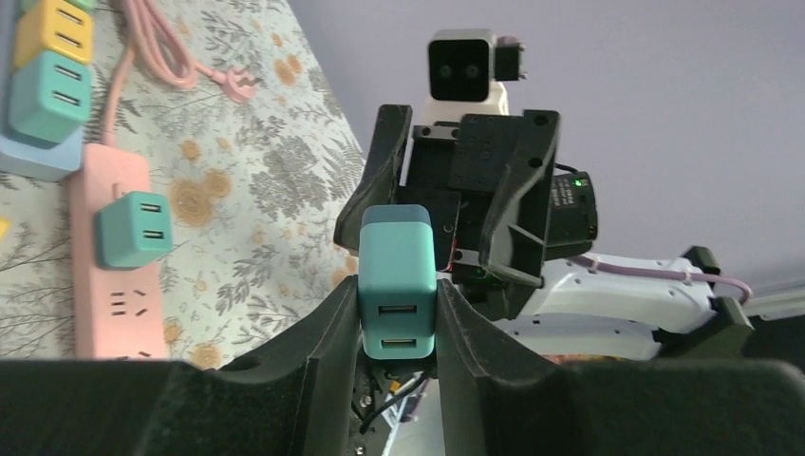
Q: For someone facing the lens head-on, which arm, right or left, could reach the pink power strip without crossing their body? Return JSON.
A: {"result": "right"}
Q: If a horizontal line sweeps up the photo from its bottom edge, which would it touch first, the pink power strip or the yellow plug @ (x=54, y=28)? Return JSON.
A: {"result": "the pink power strip"}
